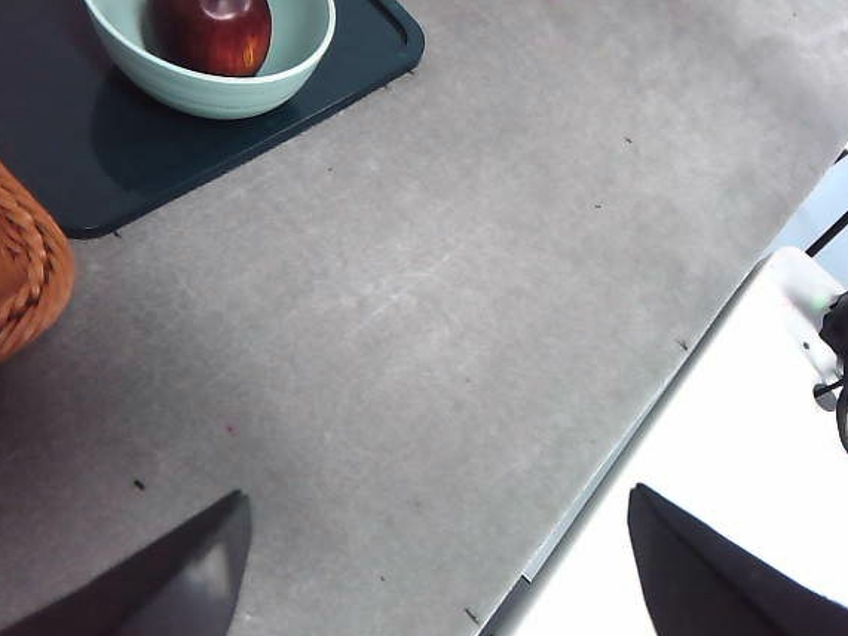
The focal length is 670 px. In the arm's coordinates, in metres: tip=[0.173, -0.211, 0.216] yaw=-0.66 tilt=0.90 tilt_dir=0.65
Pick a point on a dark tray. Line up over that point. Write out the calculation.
Dark tray: at (101, 153)
Spot straight below the gripper: (302, 628)
Gap right in the picture: about -0.122 m
Gap up in the picture: about 0.211 m
Picture right, in the arm's axes = (cos(yaw), sin(yaw)) = (cos(-0.66), sin(-0.66)) = (0.790, -0.613)
Picture up, in the arm's axes = (-sin(yaw), cos(yaw)) = (0.613, 0.790)
Move = gap right * picture right + gap up * picture up = -0.122 * (0.790, -0.613) + 0.211 * (0.613, 0.790) = (0.033, 0.241) m
Target = tip + move = (0.173, -0.211) + (0.033, 0.241) = (0.206, 0.030) m
Distance to move = sqrt(0.033^2 + 0.241^2) = 0.243 m
Lined up before the move (within 0.02 m)? 0.243 >= 0.02, so no
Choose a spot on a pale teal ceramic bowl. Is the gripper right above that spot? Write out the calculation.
Pale teal ceramic bowl: at (303, 9)
Spot straight below the gripper: (302, 628)
Gap right in the picture: about -0.037 m
Gap up in the picture: about 0.304 m
Picture right, in the arm's axes = (cos(yaw), sin(yaw)) = (cos(-0.66), sin(-0.66)) = (0.790, -0.613)
Picture up, in the arm's axes = (-sin(yaw), cos(yaw)) = (0.613, 0.790)
Move = gap right * picture right + gap up * picture up = -0.037 * (0.790, -0.613) + 0.304 * (0.613, 0.790) = (0.157, 0.263) m
Target = tip + move = (0.173, -0.211) + (0.157, 0.263) = (0.330, 0.052) m
Distance to move = sqrt(0.157^2 + 0.263^2) = 0.306 m
Lined up (within 0.02 m)? 0.306 >= 0.02, so no
